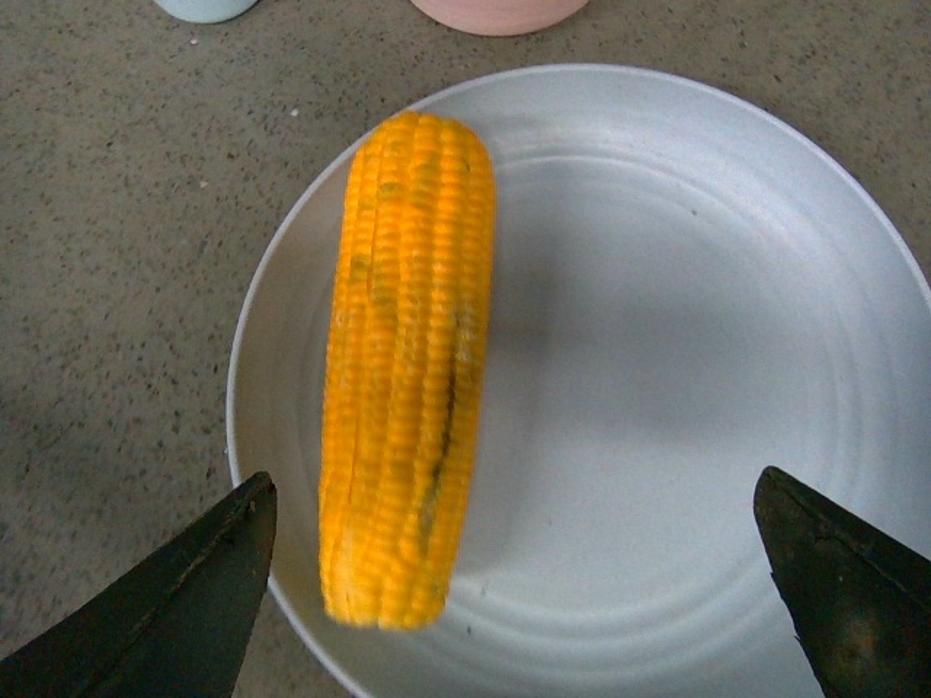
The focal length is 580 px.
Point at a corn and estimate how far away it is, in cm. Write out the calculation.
Position in the image: (412, 290)
Opposite edges: (378, 626), (430, 115)
Size in the image = sqrt((430 - 378)^2 + (626 - 115)^2) = 514 px
Actual size ≈ 14.7 cm
Distance = focal length * actual size / size in the image = 580 * 14.7 / 514 = 16.6 cm
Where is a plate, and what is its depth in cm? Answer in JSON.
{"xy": [713, 309], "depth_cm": 20.1}
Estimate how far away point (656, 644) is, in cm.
17.9
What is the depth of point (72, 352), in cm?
21.6
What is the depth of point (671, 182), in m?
0.207
